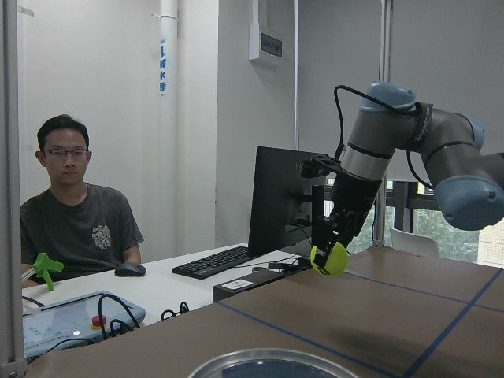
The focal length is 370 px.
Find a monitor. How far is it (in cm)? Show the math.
Position in the image: (287, 200)
Edge pixels: (283, 250), (292, 150)
Apparent span = √((292 - 283)² + (250 - 150)²) = 100 px
Physical span ≈ 32.1 cm
Depth = focal length · physical span / apparent span = 370 · 32.1 / 100 = 118.8 cm
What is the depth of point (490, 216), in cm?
48.8
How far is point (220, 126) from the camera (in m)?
2.400
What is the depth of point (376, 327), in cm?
67.9
